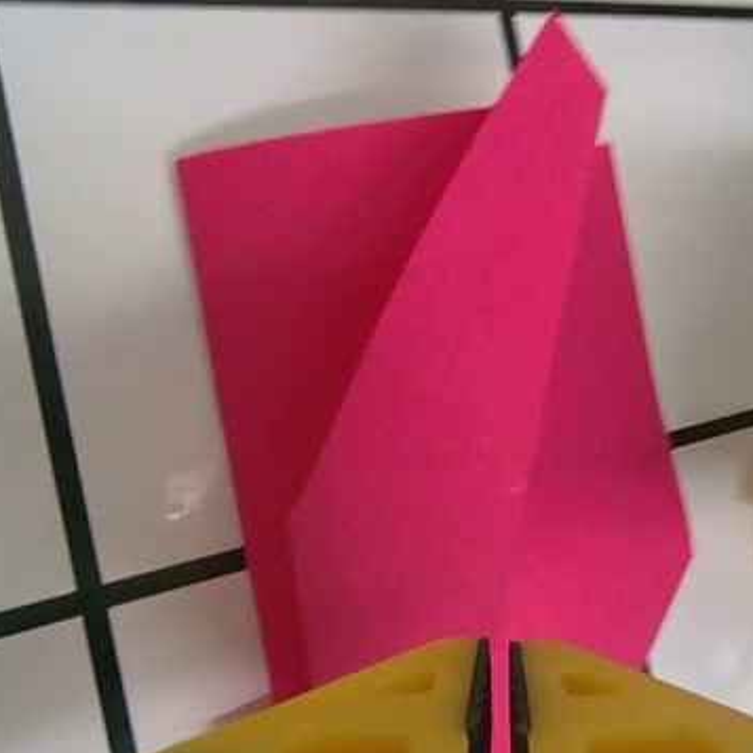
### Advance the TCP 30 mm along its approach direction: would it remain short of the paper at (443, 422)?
yes

